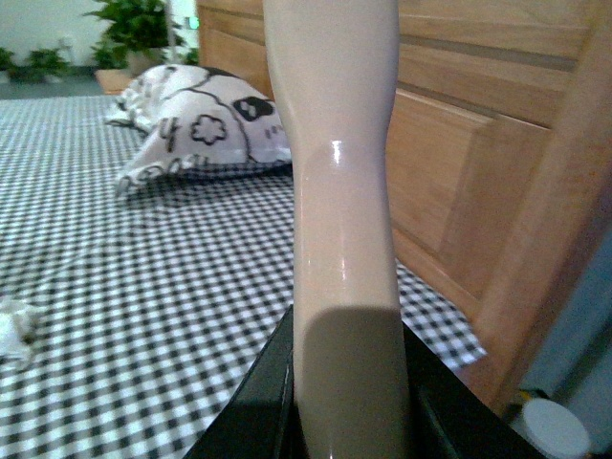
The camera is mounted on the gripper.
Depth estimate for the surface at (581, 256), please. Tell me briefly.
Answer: About 0.387 metres.
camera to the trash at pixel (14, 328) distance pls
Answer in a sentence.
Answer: The camera is 0.401 metres from the trash at pixel (14, 328).
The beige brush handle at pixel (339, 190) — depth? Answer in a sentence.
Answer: The depth is 0.085 metres.
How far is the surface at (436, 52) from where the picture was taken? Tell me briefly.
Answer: About 0.477 metres from the camera.
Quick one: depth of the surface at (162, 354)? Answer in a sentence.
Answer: Its depth is about 0.411 metres.
